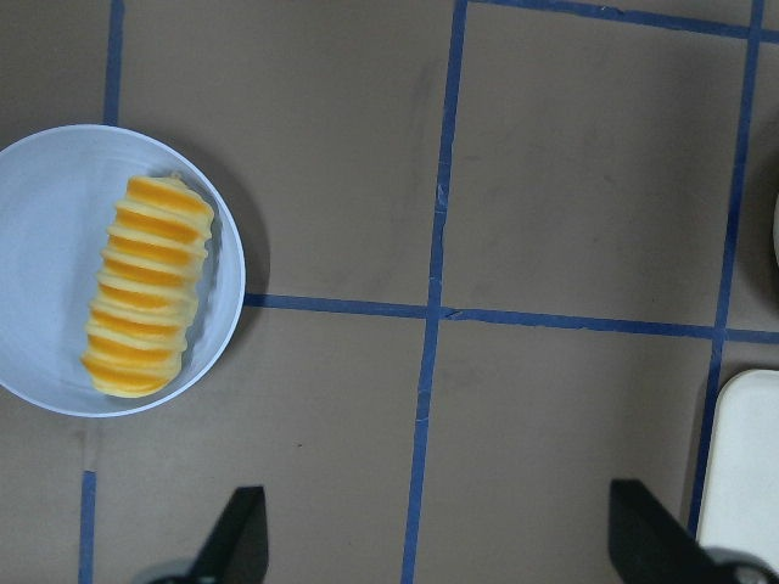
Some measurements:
Q1. How far left or right should I steer the arm to line up with the plate at [63, 175]?
A1. 9.7 inches left

Q2. How far forward until the jaws are level with the plate at [63, 175]?
A2. 10.0 inches

